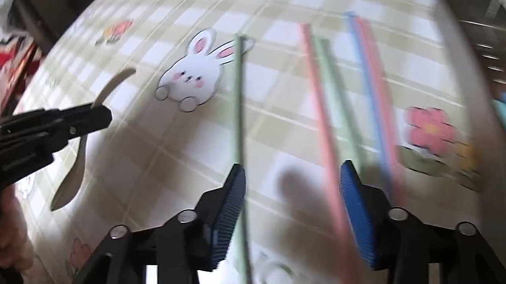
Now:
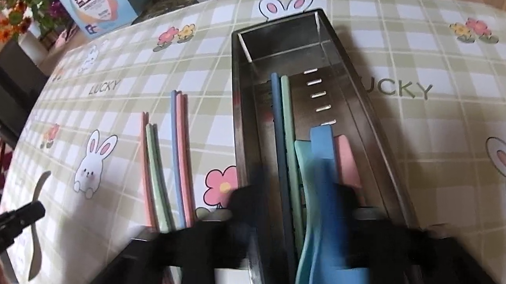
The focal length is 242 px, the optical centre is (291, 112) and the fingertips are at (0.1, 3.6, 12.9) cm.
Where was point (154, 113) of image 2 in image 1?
[320, 27]
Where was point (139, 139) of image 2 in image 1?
[299, 50]
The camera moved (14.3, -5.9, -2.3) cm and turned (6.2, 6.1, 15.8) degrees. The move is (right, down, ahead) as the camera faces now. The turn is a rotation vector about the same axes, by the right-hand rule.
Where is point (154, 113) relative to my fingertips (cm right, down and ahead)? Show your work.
In image 1: (320, 27)
Lens distortion: too large to triangulate
Estimated depth ~ 25.0 cm
Right of the camera ~ -15.9 cm
Down from the camera ~ 0.1 cm
Offset = (right, down, depth) - fingertips = (-15.9, 0.1, 25.0) - (0.1, 3.6, 12.9) = (-16.0, -3.5, 12.1) cm
Between the fingers? no
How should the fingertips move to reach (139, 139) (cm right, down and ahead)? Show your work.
In image 1: (299, 50)
Lens distortion: too large to triangulate
Estimated depth ~ 23.2 cm
Right of the camera ~ -17.0 cm
Down from the camera ~ 3.1 cm
Offset = (right, down, depth) - fingertips = (-17.0, 3.1, 23.2) - (0.1, 3.6, 12.9) = (-17.1, -0.5, 10.3) cm
Between the fingers? no
